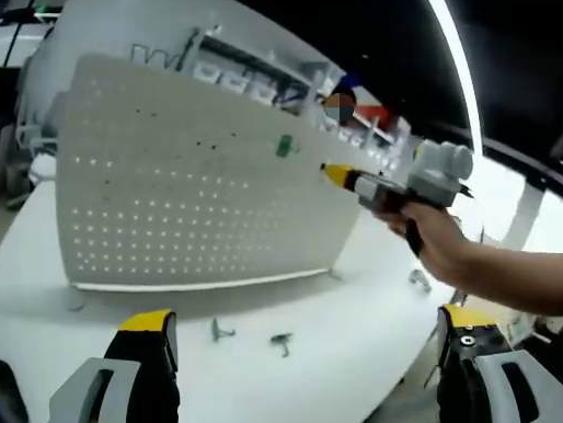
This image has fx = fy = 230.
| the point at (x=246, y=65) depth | 95.3 inches |
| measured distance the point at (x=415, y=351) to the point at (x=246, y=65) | 118.4 inches |
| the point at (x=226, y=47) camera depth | 75.2 inches |
